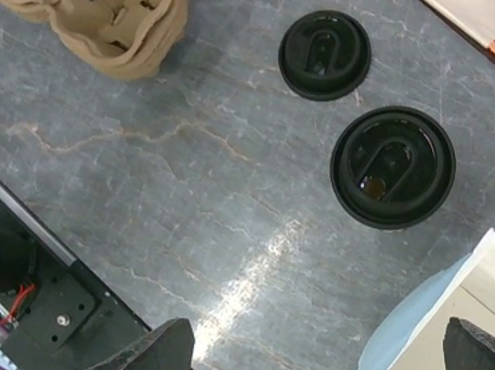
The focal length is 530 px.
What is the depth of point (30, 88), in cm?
54.4
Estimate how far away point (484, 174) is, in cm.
47.5
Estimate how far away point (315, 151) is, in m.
0.498
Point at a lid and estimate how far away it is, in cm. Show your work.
Position in the image: (324, 50)
Edge pixels: (278, 56), (369, 56)
Span in pixels = 369 - 278 = 91 px
True span ~ 8.7 cm
Distance = focal length * true span / span in pixels = 530 * 8.7 / 91 = 50.7 cm
